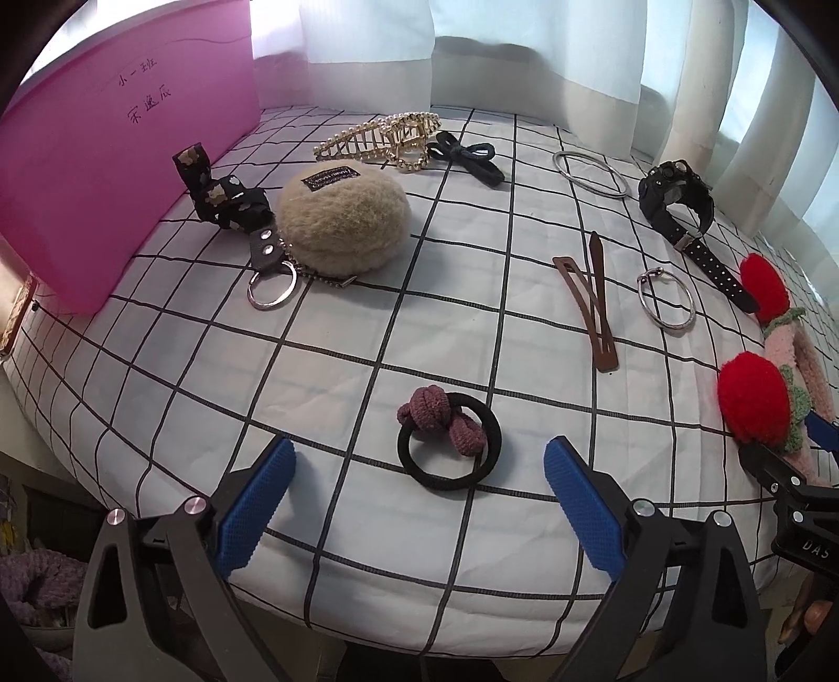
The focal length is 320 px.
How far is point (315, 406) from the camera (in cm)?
12.3
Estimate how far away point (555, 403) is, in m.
0.125
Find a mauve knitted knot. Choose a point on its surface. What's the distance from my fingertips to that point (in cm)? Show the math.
Where the fingertips would meet: pixel (420, 434), depth ~ 13.1 cm
Mauve knitted knot: pixel (429, 408), depth ~ 10.9 cm
Ahead = object depth - fingertip depth = 10.9 - 13.1 = -2.2 cm
Right of the fingertips ~ 0.3 cm
Down from the fingertips ~ -1.5 cm
Distance = sqrt(ahead**2 + right**2 + down**2) = sqrt((-2.2)**2 + 0.3**2 + (-1.5)**2) = 2.7 cm
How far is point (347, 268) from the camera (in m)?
0.142
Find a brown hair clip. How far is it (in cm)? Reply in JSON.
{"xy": [604, 353], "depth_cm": 13.4}
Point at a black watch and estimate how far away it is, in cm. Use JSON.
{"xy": [671, 183], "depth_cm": 15.9}
